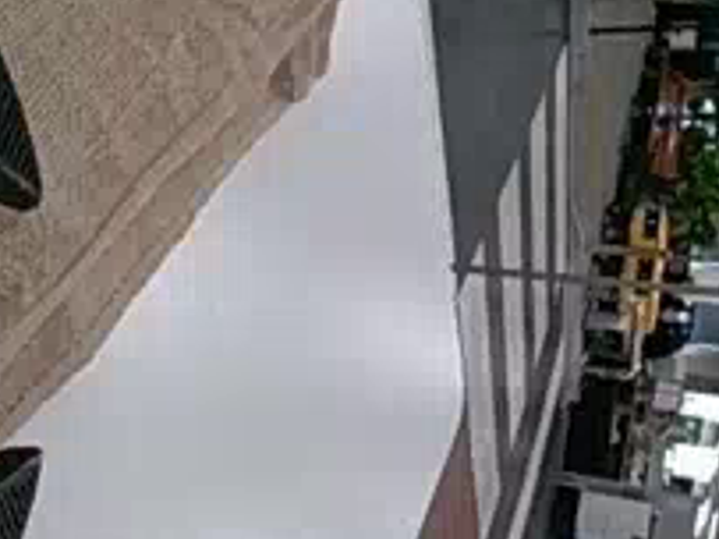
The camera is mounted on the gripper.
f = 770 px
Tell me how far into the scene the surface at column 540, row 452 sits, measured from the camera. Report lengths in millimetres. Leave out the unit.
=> 7394
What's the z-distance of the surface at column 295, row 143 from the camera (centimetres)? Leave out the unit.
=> 42.8
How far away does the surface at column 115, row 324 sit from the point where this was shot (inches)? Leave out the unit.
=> 11.1
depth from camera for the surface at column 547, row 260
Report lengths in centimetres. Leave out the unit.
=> 637.5
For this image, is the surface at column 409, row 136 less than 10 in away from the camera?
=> no
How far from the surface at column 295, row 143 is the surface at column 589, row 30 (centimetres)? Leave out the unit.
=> 697.4
